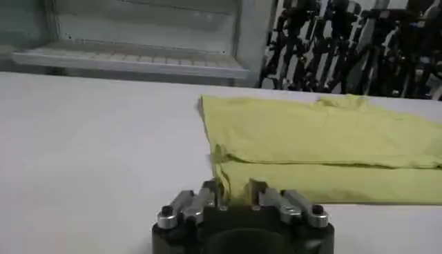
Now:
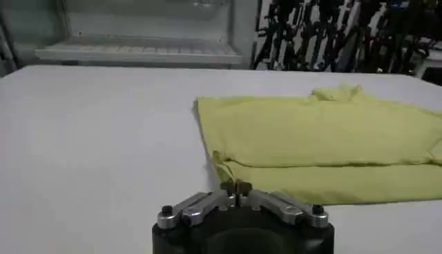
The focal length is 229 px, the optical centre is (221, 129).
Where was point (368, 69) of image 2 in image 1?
[381, 90]
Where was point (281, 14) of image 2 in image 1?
[292, 28]
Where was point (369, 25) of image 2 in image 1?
[383, 44]
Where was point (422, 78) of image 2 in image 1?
[438, 99]
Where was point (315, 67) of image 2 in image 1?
[325, 85]
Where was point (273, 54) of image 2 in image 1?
[282, 69]
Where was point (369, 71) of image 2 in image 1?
[383, 92]
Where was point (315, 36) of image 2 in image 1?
[327, 53]
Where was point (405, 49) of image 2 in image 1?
[420, 71]
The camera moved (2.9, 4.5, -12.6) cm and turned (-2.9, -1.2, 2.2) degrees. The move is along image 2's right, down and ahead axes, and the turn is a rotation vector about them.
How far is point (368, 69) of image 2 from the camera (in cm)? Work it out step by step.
Same point in image 1: (381, 90)
Lens distortion: small
Without the rotation = (381, 90) rotated by (2.9, 1.2, -2.2) degrees = (388, 71)
Disparity in x = 388 - 368 = 20 px
Pixels from centre = 388 - 221 = 167 px
Depth = (focal length × move right - pixels from centre × move ahead) / disparity = (229 × 2.9 - 167 × (-12.6)) / 20 = (664.1 - (-2104.2)) / 20 = 2768.3 / 20 = 138.4 cm
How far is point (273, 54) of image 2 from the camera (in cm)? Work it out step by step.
Same point in image 1: (282, 69)
Lens distortion: small
Without the rotation = (282, 69) rotated by (2.9, 1.2, -2.2) degrees = (285, 54)
Disparity in x = 285 - 273 = 12 px
Pixels from centre = 285 - 221 = 64 px
Depth = (focal length × move right - pixels from centre × move ahead) / disparity = (229 × 2.9 - 64 × (-12.6)) / 12 = (664.1 - (-806.4)) / 12 = 1470.5 / 12 = 122.5 cm
